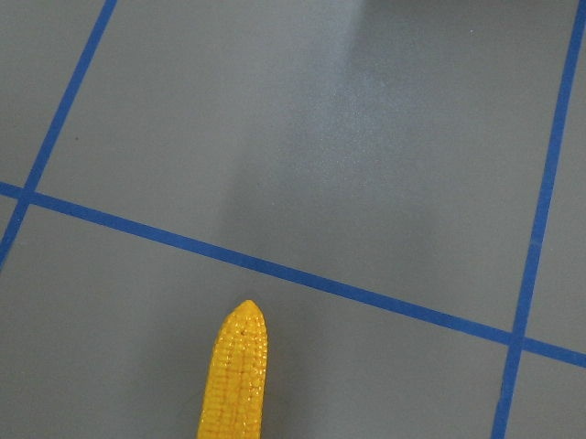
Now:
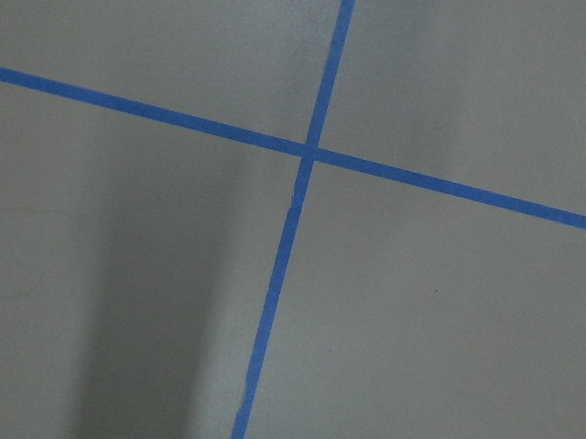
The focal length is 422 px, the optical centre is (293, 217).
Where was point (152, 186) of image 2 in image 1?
[360, 369]
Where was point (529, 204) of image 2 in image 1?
out of view
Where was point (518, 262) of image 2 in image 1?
out of view
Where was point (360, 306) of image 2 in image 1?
out of view
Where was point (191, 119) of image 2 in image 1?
[399, 303]
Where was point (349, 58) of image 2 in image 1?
[548, 248]
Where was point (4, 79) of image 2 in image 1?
[225, 259]
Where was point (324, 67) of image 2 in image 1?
[525, 256]
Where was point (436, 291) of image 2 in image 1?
out of view
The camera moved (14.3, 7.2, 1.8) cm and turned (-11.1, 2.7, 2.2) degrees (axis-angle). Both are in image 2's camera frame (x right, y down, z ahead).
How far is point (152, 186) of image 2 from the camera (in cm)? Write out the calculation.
Match in image 1: (360, 369)
Lens distortion: small
Corrected for the turn = (360, 369) rotated by (11.1, -2.7, -2.2) degrees = (341, 279)
Shift in x = 341 − 152 = 189 px
Pixels from centre = 341 − 293 = 48 px
Depth = (focal length × move right − pixels from centre × move ahead) ÷ shift = (422 × 14.3 − 48 × 1.8) ÷ 189 = (6034.6 − 86.4) ÷ 189 = 5948.2 ÷ 189 = 31.5 cm
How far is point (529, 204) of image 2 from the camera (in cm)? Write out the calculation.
Match in image 1: out of view, so can't triangulate
Depth ≈ 33.4 cm
